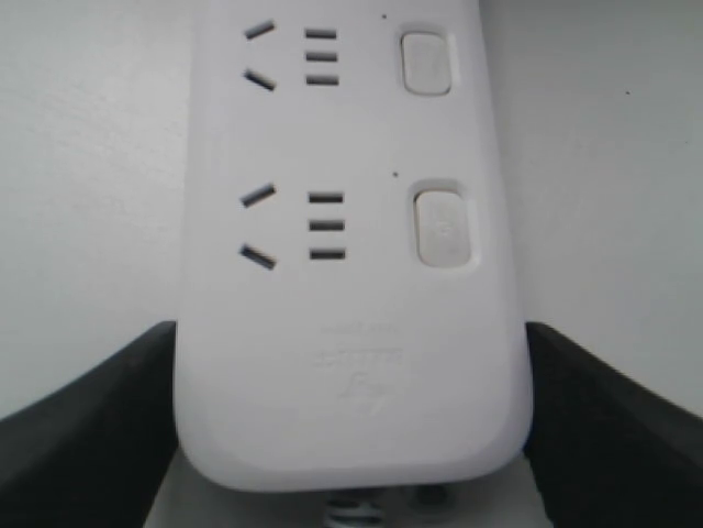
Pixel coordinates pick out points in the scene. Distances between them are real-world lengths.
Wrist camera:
point column 443, row 221 ↔ point column 554, row 28 distance: 9.7 cm
point column 554, row 28 distance from viewpoint: 17.2 cm
depth to point column 513, row 24: 17.1 cm
